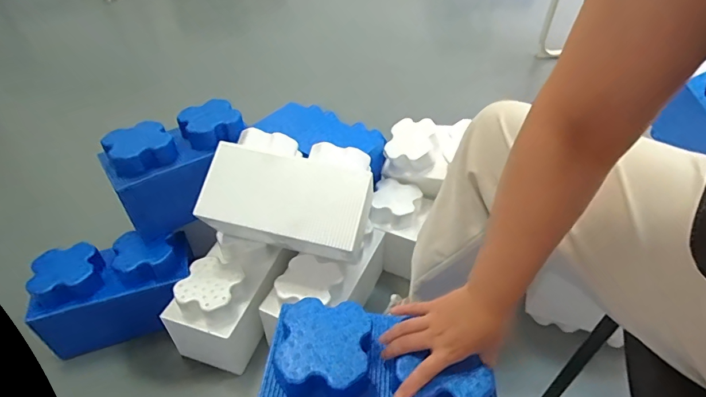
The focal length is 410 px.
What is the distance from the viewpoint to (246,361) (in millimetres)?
884

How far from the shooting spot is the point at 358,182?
75.8 centimetres

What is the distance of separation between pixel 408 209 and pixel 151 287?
1.900 ft

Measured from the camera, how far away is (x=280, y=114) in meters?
1.036

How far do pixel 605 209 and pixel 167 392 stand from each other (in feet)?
2.722

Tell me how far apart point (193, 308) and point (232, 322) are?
8.0 cm

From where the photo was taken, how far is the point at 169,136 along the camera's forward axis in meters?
0.815

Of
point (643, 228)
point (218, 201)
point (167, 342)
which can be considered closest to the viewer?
point (643, 228)

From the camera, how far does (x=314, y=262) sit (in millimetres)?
834

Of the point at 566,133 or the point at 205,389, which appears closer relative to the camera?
the point at 566,133

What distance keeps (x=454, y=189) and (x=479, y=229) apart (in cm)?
7.0

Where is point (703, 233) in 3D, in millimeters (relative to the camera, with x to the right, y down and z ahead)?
(268, 27, 313)

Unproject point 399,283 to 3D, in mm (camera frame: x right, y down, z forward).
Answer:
(121, 223, 1075)

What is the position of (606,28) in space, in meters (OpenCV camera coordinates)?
(0.180, -0.121, 0.291)

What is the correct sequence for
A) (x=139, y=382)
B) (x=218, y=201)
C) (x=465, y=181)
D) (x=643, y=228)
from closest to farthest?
(x=643, y=228) < (x=465, y=181) < (x=218, y=201) < (x=139, y=382)

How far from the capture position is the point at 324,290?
0.782m

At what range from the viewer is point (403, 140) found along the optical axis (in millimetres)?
977

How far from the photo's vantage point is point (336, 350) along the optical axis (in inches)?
19.95

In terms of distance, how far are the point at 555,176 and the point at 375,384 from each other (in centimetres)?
34.2

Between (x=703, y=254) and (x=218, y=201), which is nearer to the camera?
(x=703, y=254)

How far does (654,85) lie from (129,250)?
3.013 feet

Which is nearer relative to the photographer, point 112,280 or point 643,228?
point 643,228

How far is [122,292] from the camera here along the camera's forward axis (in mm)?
830
